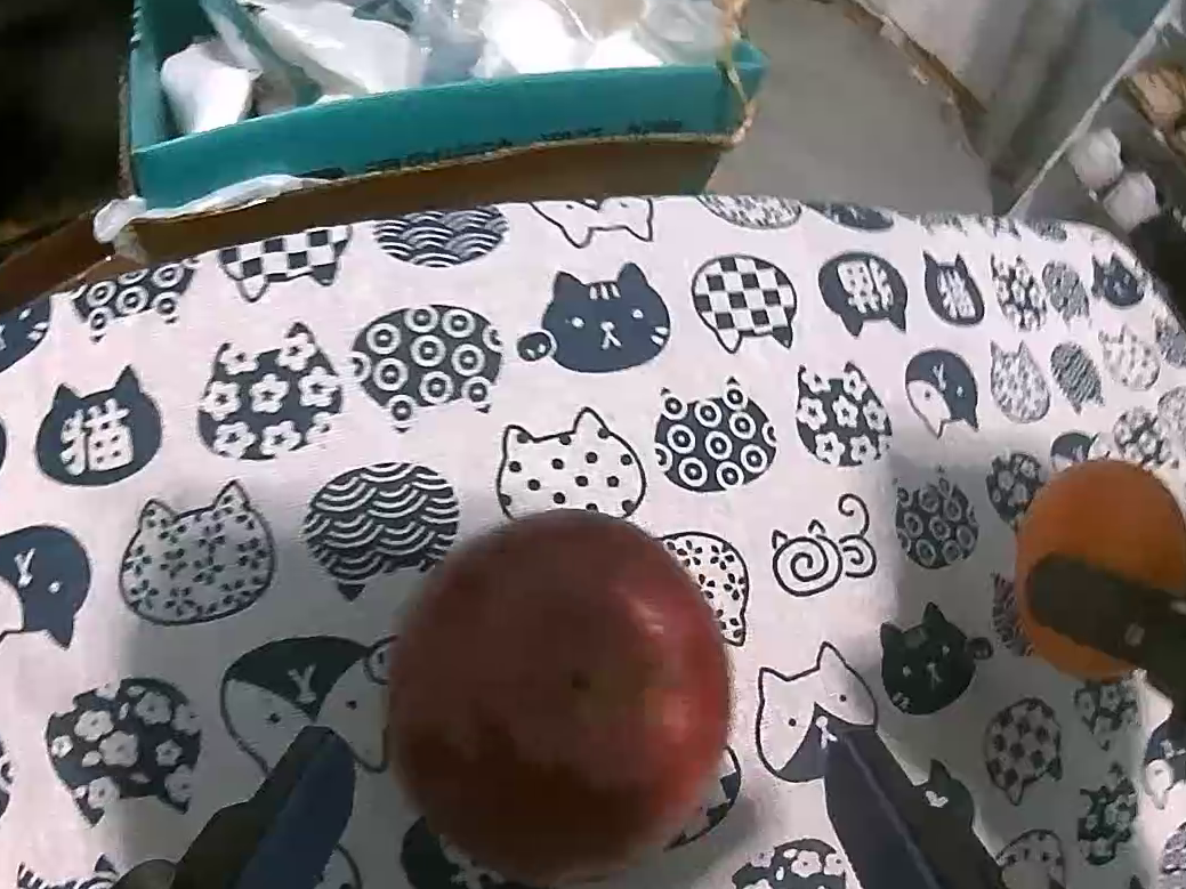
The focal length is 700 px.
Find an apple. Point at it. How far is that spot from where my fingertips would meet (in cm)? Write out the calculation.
Where the fingertips would meet: pixel (584, 727), depth ≈ 13.1 cm
Apple: pixel (559, 695), depth ≈ 11.5 cm
Ahead = object depth - fingertip depth = 11.5 - 13.1 = -1.6 cm
Right of the fingertips ≈ -0.4 cm
Down from the fingertips ≈ -1.0 cm
Distance = sqrt(ahead^2 + right^2 + down^2) = sqrt((-1.6)^2 + (-0.4)^2 + (-1.0)^2) = 1.9 cm
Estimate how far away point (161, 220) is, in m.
0.260
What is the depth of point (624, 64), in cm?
32.7
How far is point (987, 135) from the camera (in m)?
1.054
